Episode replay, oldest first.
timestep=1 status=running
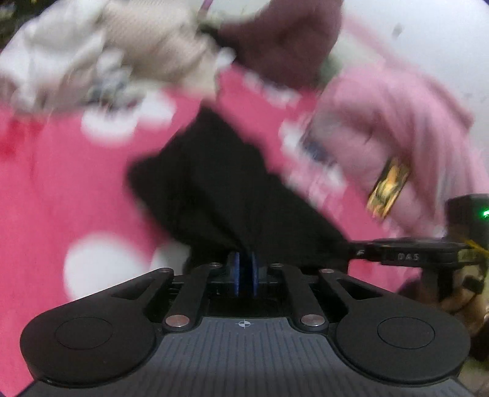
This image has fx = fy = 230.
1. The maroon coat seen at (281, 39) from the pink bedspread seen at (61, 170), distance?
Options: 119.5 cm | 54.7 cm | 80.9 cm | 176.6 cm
80.9 cm
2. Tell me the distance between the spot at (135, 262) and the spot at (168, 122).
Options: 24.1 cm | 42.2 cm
24.1 cm
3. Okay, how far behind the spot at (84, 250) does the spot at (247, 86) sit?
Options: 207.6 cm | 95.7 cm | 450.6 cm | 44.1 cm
44.1 cm
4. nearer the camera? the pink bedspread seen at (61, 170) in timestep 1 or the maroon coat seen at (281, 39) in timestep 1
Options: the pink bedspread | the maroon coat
the pink bedspread
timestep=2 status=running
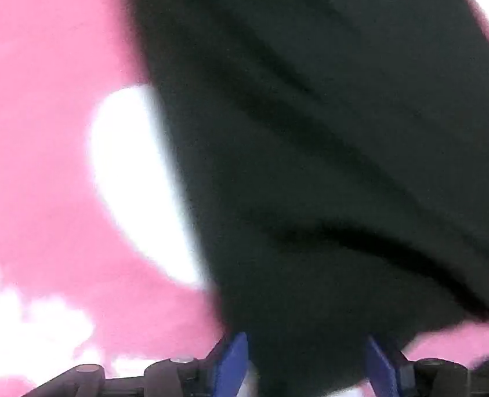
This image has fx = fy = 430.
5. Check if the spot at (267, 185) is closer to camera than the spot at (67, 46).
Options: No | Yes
No
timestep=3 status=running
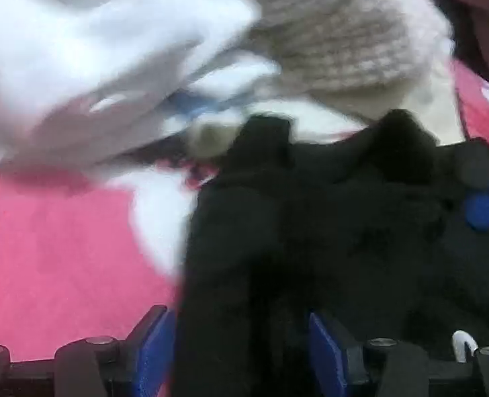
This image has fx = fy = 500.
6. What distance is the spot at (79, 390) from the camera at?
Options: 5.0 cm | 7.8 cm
7.8 cm
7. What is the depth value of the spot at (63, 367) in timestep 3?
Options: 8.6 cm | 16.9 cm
8.6 cm
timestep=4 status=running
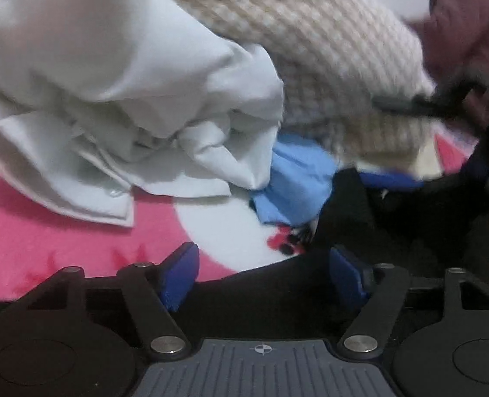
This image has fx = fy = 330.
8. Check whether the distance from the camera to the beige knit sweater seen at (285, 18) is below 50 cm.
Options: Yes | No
Yes
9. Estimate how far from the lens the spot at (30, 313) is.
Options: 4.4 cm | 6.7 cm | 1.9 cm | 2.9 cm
6.7 cm
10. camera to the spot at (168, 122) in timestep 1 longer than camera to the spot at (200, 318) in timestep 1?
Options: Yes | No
Yes
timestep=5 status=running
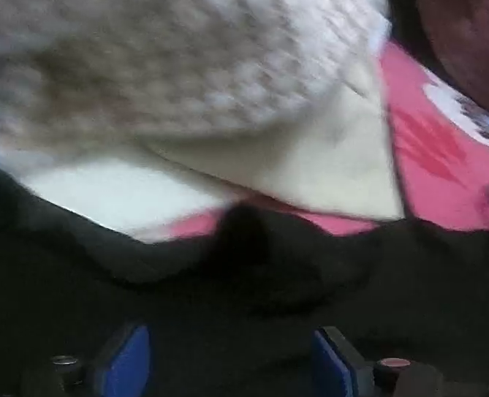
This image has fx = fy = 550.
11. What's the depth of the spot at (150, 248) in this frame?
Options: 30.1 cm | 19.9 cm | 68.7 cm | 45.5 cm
19.9 cm
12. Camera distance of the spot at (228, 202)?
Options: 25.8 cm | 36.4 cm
25.8 cm
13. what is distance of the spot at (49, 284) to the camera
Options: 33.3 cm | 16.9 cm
16.9 cm
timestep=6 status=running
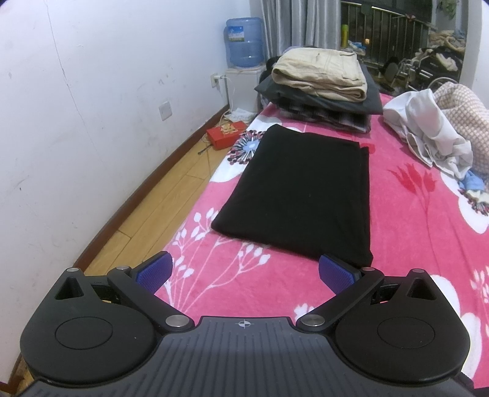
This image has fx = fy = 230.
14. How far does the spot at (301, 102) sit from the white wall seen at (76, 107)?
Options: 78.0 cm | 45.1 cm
78.0 cm
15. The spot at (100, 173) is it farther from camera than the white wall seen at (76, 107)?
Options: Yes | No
Yes
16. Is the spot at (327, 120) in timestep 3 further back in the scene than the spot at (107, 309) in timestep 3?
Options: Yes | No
Yes
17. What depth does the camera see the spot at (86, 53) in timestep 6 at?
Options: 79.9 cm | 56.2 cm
56.2 cm
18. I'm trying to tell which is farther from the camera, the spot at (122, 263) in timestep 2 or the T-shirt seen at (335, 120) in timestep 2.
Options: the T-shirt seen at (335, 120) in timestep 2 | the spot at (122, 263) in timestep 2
the T-shirt seen at (335, 120) in timestep 2
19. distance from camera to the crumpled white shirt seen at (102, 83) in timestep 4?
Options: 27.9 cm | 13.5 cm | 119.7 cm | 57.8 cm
13.5 cm
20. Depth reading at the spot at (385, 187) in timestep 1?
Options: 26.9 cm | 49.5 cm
49.5 cm
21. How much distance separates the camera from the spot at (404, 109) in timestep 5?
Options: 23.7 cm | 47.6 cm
47.6 cm
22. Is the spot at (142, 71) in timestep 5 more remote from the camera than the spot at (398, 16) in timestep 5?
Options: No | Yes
No
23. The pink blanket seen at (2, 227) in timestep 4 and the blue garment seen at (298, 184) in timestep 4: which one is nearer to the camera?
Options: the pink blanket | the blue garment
the pink blanket
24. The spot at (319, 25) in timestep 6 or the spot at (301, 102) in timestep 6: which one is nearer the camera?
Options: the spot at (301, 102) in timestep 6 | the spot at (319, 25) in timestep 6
the spot at (301, 102) in timestep 6
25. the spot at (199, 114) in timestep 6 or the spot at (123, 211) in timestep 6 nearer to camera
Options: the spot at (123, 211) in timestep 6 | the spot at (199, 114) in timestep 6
the spot at (123, 211) in timestep 6
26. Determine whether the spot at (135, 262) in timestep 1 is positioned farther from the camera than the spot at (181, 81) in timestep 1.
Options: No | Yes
No
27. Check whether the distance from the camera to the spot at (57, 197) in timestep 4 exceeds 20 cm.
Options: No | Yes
No
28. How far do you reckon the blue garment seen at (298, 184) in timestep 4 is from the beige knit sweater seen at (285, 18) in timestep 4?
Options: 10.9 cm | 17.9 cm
10.9 cm
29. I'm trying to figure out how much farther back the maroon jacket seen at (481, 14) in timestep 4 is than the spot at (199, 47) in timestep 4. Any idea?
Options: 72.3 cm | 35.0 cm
35.0 cm
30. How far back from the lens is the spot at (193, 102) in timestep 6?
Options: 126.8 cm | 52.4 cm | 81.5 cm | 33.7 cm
126.8 cm
